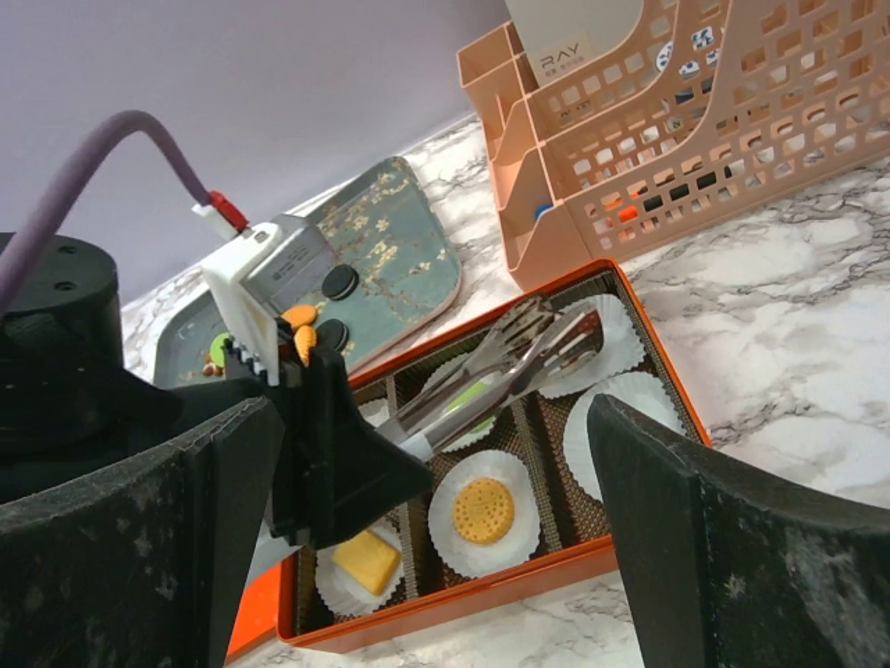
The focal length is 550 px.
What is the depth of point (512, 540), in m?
0.39
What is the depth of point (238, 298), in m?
0.23
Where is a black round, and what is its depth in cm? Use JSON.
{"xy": [341, 279], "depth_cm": 64.4}
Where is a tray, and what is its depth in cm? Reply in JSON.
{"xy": [434, 594], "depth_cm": 34.4}
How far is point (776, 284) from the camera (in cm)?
39.4
